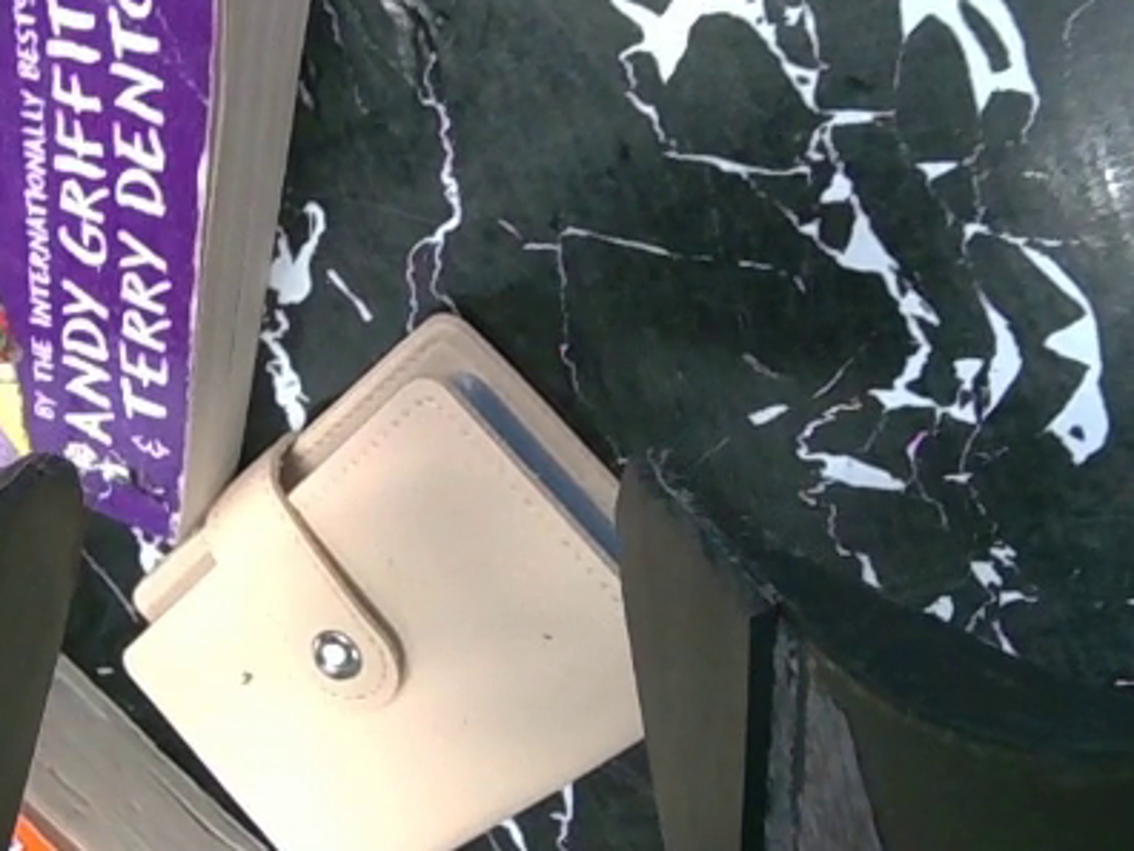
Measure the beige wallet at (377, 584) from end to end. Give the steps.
Physical size: about 7.9 cm
Opposite edges: (270, 453), (548, 792)
Size in pixels = sqrt((548 - 270)^2 + (792 - 453)^2) = 438 px
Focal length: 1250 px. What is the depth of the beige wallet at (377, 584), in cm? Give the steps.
Distance from the camera = focal length * physical size / size in pixels = 1250 * 7.9 / 438 = 22.5 cm
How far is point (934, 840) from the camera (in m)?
0.063
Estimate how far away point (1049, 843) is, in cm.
5.2
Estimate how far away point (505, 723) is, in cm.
21.8
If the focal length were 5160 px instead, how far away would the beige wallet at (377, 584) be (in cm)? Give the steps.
Distance from the camera = focal length * physical size / size in pixels = 5160 * 7.9 / 438 = 93.1 cm
